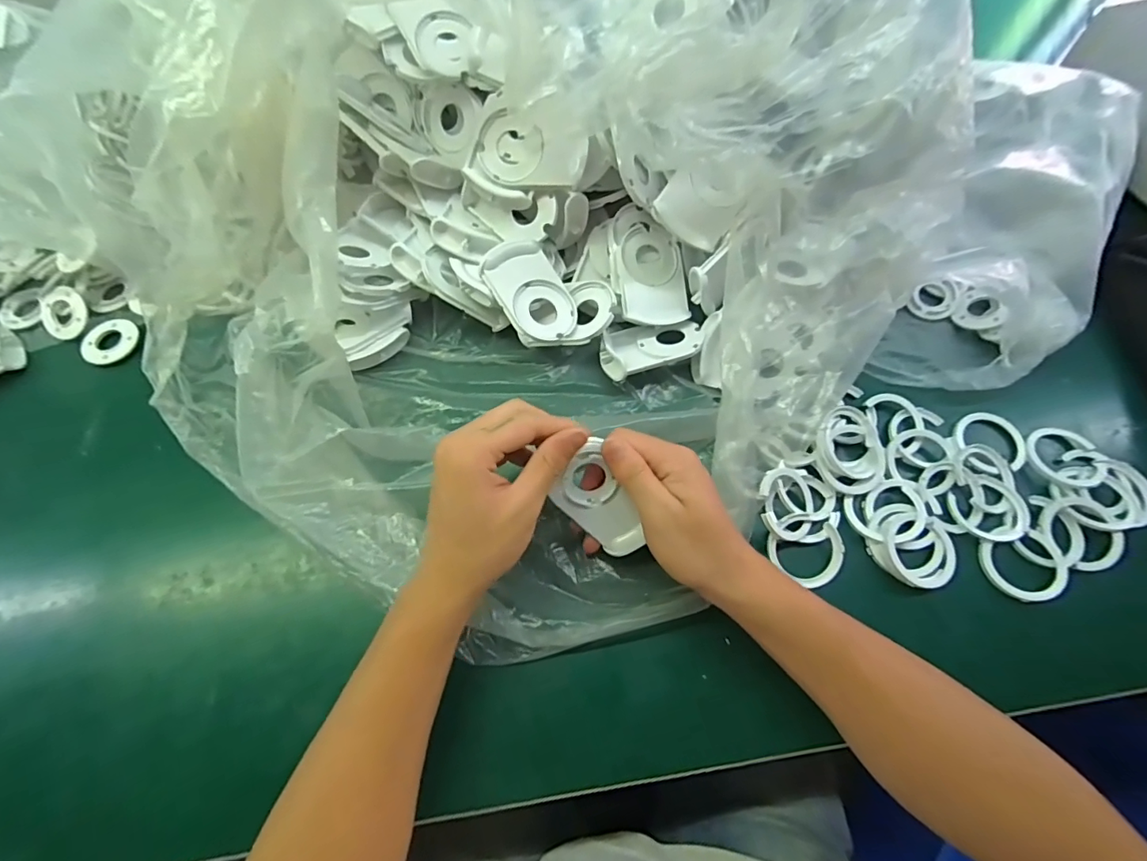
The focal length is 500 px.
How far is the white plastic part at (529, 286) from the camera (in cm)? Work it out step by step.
Endpoints: (499, 244), (560, 338)
True span ~ 9.0 cm
Span in the image = sqrt((560 - 499)**2 + (338 - 244)**2) = 112 px
Depth = focal length * true span / span in the image = 500 * 9.0 / 112 = 40.2 cm
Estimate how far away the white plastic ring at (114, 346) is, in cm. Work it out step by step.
Endpoints: (80, 342), (138, 342)
True span ~ 5.0 cm
Span in the image = 138 - 80 = 58 px
Depth = focal length * true span / span in the image = 500 * 5.0 / 58 = 43.1 cm
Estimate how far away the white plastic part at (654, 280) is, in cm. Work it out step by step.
Endpoints: (643, 223), (655, 325)
True span ~ 8.5 cm
Span in the image = sqrt((655 - 643)**2 + (325 - 223)**2) = 103 px
Depth = focal length * true span / span in the image = 500 * 8.5 / 103 = 41.3 cm
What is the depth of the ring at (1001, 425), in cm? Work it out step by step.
Endpoints: (953, 428), (1026, 458)
True span ~ 6.1 cm
Span in the image = sqrt((1026 - 953)**2 + (458 - 428)**2) = 79 px
Depth = focal length * true span / span in the image = 500 * 6.1 / 79 = 38.6 cm
